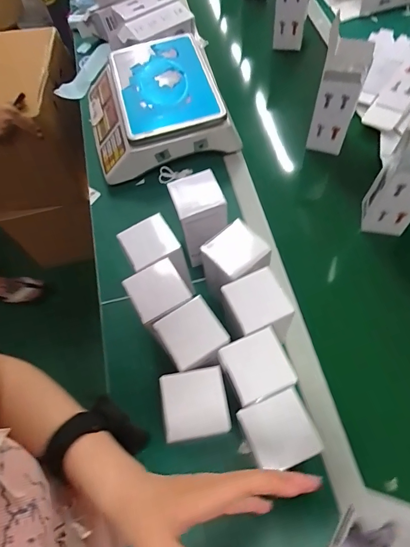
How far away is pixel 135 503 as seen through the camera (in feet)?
0.887

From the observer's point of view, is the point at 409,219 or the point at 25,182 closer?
the point at 409,219

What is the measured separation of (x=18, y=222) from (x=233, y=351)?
42.91 inches

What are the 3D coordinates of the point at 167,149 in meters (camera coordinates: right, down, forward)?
(-0.073, -0.242, 0.710)

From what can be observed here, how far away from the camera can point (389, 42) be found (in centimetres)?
89.8

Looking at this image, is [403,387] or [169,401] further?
[403,387]

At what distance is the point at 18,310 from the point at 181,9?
117.6cm

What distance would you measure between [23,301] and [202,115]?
43.86 inches

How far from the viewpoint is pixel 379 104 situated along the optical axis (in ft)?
2.603

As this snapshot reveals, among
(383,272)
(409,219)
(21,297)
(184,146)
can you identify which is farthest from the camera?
(21,297)

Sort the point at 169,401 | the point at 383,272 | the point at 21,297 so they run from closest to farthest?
the point at 169,401, the point at 383,272, the point at 21,297

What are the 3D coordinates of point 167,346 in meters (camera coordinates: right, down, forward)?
(-0.047, 0.092, 0.458)

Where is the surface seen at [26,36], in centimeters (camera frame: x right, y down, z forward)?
(-52.5, -69.6, 107.0)

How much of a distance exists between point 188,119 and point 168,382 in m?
0.491

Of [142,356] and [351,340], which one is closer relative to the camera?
[142,356]

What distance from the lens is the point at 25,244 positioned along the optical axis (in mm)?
1325

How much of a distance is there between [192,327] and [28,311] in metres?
1.195

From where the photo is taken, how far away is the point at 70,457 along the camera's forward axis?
1.011 ft

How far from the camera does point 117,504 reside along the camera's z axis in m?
0.272

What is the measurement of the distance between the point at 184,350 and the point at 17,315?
121.5cm

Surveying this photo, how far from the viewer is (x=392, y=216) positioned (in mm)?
635

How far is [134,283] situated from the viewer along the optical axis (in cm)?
49.3

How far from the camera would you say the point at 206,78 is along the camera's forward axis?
28.51 inches
